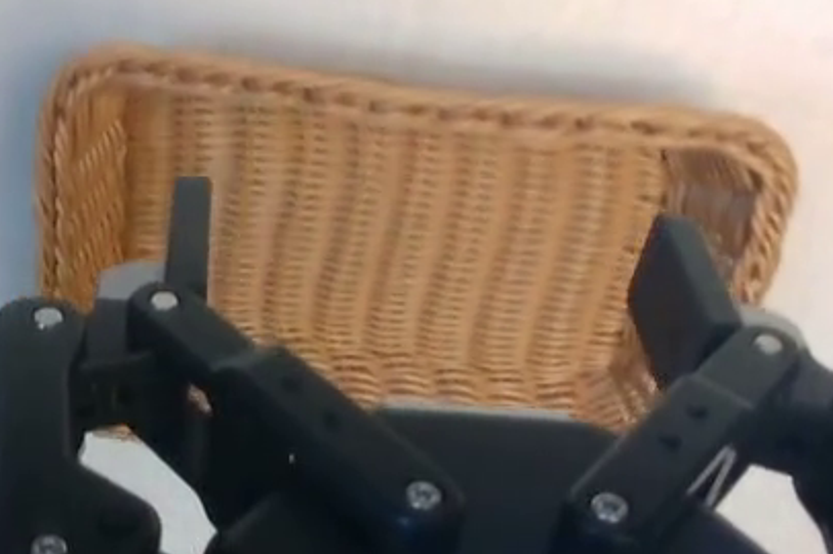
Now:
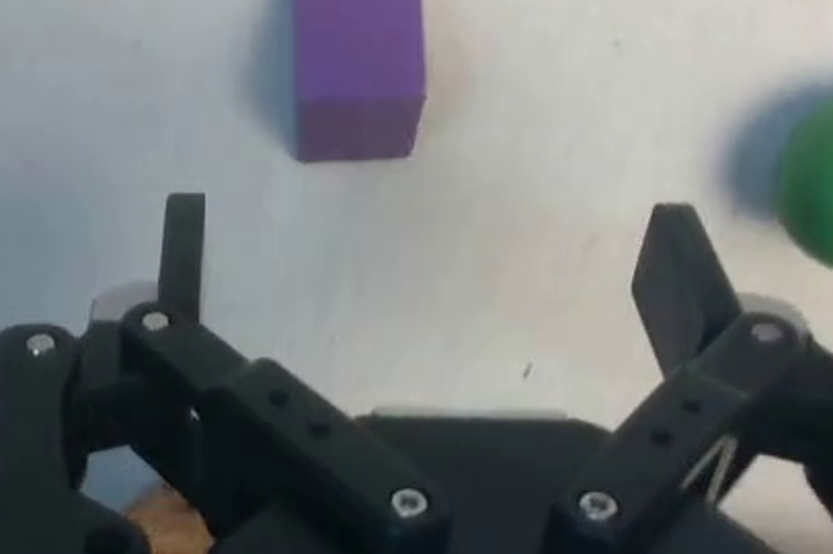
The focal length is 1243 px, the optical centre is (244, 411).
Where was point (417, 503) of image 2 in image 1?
moved
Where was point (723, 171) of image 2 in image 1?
out of view
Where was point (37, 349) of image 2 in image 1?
moved
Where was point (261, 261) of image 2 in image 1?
out of view
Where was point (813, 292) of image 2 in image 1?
out of view
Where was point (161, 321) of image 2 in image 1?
moved
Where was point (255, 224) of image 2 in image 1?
out of view
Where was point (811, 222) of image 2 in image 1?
out of view
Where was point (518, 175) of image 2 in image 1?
out of view
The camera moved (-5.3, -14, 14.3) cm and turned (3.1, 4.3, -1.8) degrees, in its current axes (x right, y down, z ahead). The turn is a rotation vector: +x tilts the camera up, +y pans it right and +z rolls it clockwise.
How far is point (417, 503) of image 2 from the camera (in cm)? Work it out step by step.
In image 1: it moved, so can't triangulate
Estimated depth ≈ 13.5 cm
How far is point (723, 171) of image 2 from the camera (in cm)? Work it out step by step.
In image 1: out of view, so can't triangulate
Estimated depth ≈ 31.3 cm
